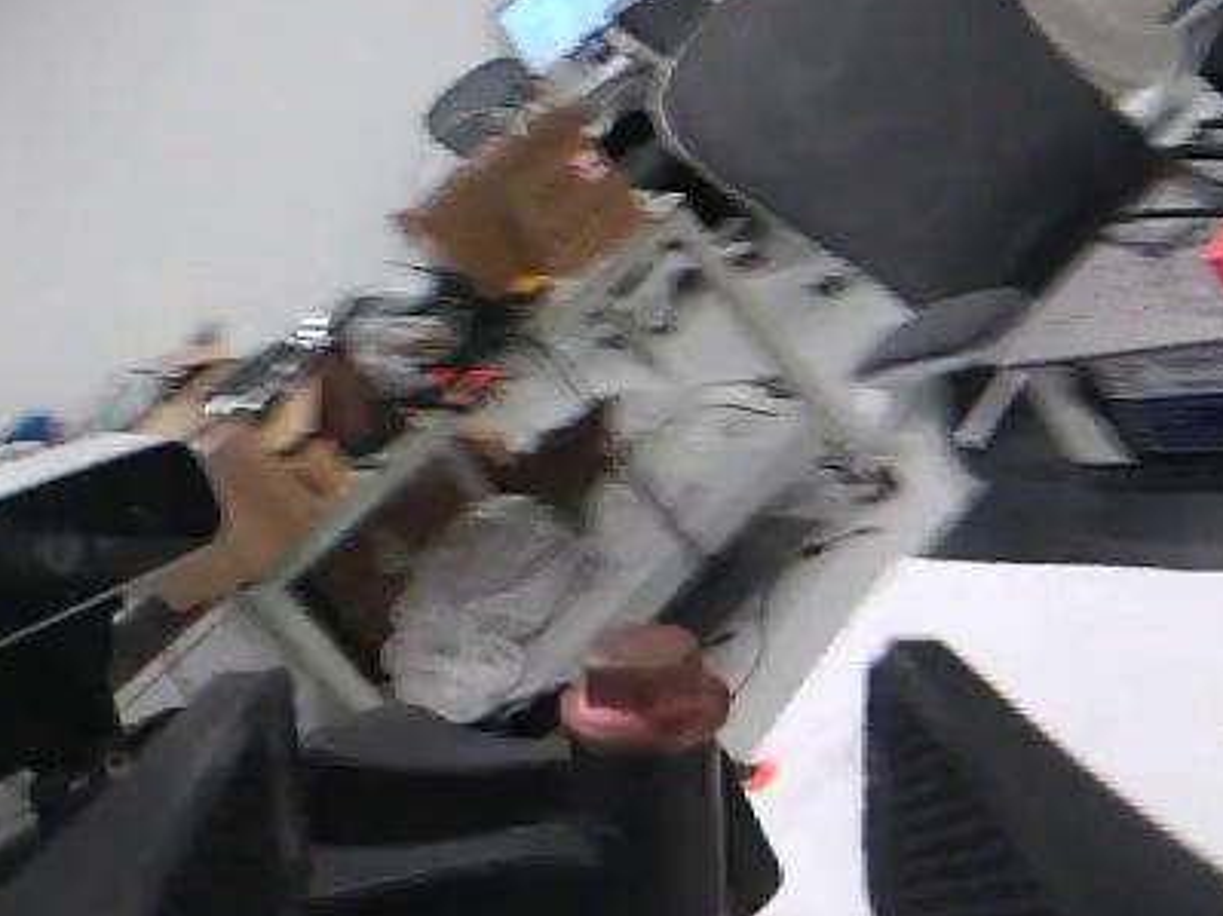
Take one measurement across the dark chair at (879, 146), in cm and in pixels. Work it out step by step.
Actual size ~ 32.3 cm
Opposite edges: (792, 224), (1027, 18)
Size in pixels = sqrt((1027 - 792)**2 + (224 - 18)**2) = 313 px
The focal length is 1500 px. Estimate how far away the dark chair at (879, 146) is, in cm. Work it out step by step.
Depth = focal length * actual size / size in pixels = 1500 * 32.3 / 313 = 154.8 cm
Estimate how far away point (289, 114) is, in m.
3.22
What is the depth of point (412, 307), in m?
2.25
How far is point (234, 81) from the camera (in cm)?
318.9
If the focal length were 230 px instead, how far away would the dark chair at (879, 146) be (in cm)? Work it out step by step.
Depth = focal length * actual size / size in pixels = 230 * 32.3 / 313 = 23.7 cm
